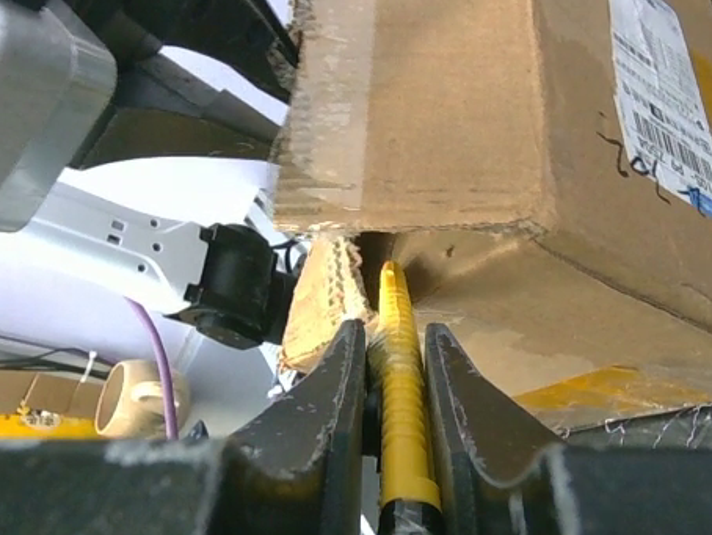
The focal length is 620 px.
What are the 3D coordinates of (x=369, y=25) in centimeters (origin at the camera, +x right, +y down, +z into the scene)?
(0.4, -7.5, 19.1)

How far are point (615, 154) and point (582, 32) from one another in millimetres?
48

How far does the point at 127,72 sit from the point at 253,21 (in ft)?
0.129

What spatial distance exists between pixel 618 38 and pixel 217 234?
34.6 cm

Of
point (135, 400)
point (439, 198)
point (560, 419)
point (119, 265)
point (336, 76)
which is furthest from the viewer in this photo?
point (135, 400)

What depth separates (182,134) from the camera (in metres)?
0.194

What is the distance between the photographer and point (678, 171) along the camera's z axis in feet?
0.701

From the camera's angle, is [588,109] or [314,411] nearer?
[314,411]

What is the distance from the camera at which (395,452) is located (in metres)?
0.098

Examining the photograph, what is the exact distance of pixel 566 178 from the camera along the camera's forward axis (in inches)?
6.47

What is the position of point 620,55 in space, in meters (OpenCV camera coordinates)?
(0.098, -0.078, 0.218)

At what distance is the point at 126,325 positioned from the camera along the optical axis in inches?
32.12

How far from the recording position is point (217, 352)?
0.766 m

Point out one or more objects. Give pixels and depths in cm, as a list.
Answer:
- slim yellow plastic cutter [402,424]: 10.5 cm
- brown corrugated cardboard express box [524,63]: 17.4 cm

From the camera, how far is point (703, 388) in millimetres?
253

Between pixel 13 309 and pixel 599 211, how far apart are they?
2.448ft

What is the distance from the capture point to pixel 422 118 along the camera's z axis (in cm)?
17.0

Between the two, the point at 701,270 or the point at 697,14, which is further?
the point at 697,14
